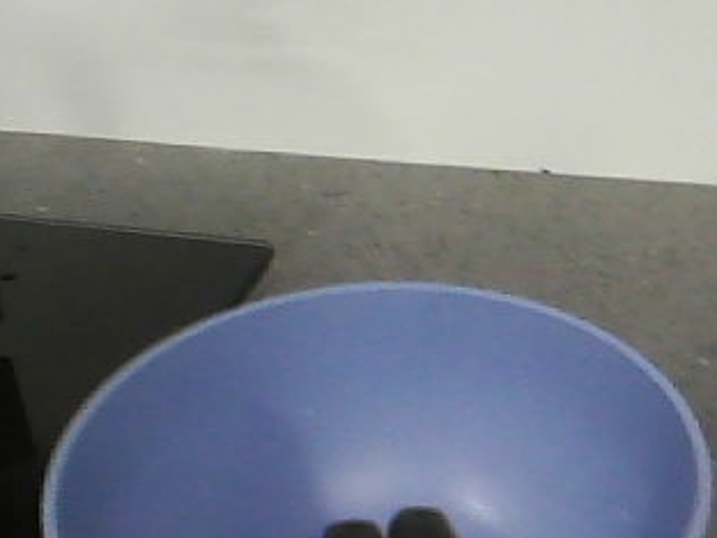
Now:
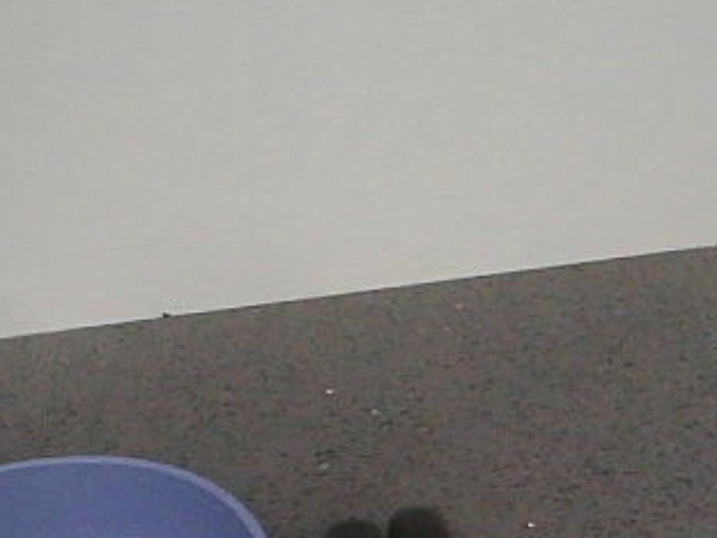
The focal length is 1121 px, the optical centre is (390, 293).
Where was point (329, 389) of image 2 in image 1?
[714, 283]
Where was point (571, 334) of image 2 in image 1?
out of view
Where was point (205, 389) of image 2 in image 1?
[580, 254]
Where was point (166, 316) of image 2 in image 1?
[545, 172]
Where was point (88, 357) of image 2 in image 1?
[463, 196]
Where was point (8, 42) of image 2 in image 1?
out of view
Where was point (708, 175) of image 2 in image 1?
out of view
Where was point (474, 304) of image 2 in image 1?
out of view
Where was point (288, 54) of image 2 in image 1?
out of view
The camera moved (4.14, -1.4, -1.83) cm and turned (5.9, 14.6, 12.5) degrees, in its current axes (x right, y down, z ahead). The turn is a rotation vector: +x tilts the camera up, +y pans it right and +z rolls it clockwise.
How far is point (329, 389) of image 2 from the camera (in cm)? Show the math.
In image 1: (714, 283)
Lens distortion: small
Without the rotation = (714, 283) rotated by (-5.9, -14.6, -12.5) degrees = (425, 360)
Disparity in x = 425 - 329 = 96 px
Pixels from centre = 425 - 390 = 35 px
Depth = (focal length * move right - pixels from centre * move ahead) / disparity = (1121 * 4.14 - 35 * (-1.83)) / 96 = (4640.94 - (-64.05)) / 96 = 4704.99 / 96 = 49.0 cm
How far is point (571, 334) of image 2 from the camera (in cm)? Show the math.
In image 1: out of view, so can't triangulate
Estimated depth ~ 51.6 cm
